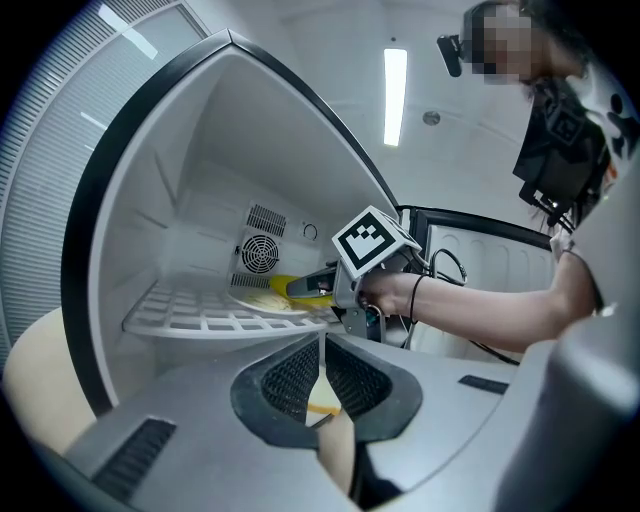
The actual distance between the surface at (255, 190) and the shelf seen at (199, 318) is close to 25 cm.
Of the shelf seen at (199, 318) and the surface at (291, 263), the more remote from the camera is the surface at (291, 263).
The surface at (206, 188) and the corn seen at (280, 286) are 22 cm apart.
The photo places the corn seen at (280, 286) at a depth of 28 cm.
The estimated depth of the surface at (353, 211) from the camera is 32 cm.
Measured from the camera, the surface at (255, 190) is 28 cm away.
